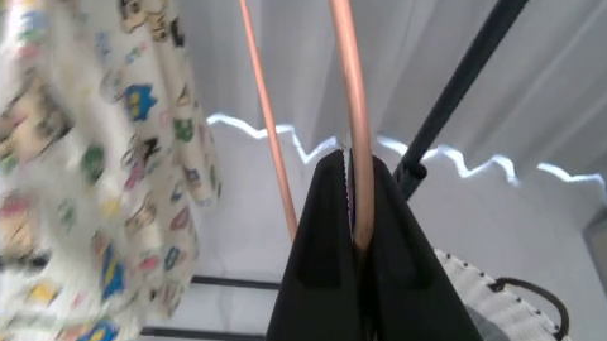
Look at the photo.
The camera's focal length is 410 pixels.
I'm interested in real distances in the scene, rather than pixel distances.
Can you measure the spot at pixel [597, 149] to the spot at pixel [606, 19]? Estimated: 0.58 m.
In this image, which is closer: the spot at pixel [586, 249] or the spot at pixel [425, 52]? The spot at pixel [425, 52] sits closer.
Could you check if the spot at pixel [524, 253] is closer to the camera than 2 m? Yes
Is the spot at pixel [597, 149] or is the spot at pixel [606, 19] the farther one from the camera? The spot at pixel [597, 149] is the farther one.
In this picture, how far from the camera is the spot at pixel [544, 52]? About 1.06 m.
